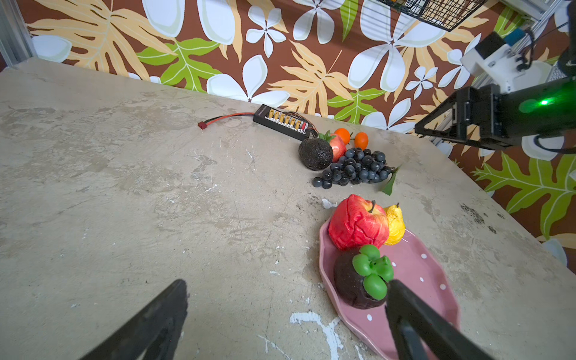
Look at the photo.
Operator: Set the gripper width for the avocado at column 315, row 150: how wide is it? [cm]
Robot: 6.6 cm.
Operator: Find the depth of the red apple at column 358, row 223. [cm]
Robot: 24.5 cm.
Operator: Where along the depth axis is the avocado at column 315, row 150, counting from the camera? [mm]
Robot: 376 mm.
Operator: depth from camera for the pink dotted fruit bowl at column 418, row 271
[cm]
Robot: 29.9 cm.
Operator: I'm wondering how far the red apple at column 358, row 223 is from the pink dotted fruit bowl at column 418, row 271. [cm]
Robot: 14.5 cm.
